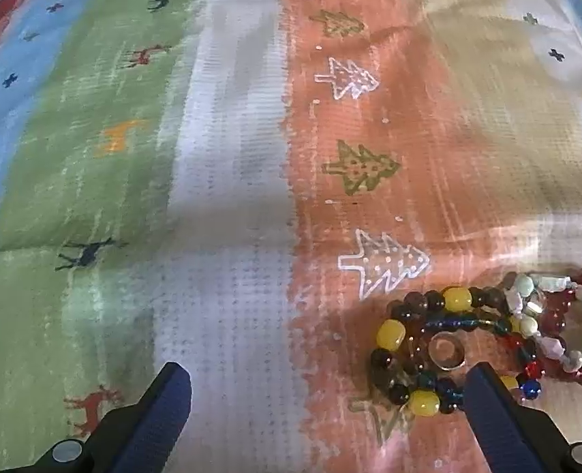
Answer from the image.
Query: Guess how far the point at (568, 363) is from the lens.
Result: 0.164 meters
Query: How far apart, point to point, are the point at (485, 173) and the point at (568, 363)?
Result: 0.116 meters
Query: From where this photo was taken, how far away is the point at (485, 173)?
Result: 0.221 meters
Query: What's the z-distance of the point at (23, 460) from the camera?
Result: 0.151 meters
